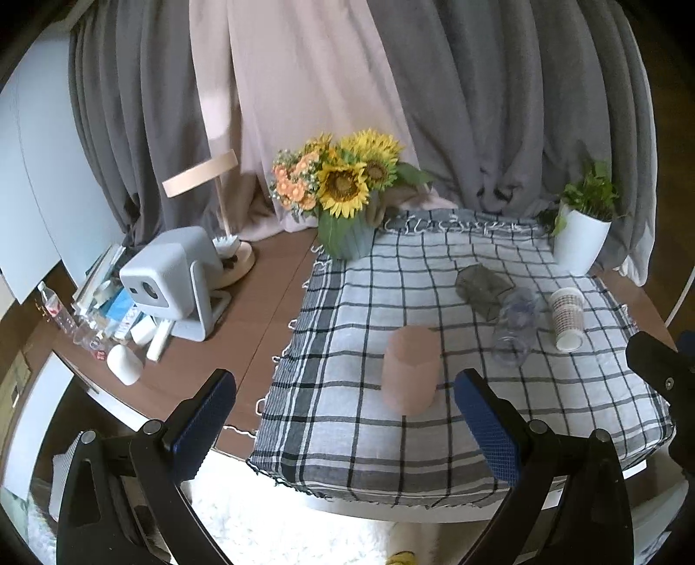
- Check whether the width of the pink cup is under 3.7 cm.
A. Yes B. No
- B.
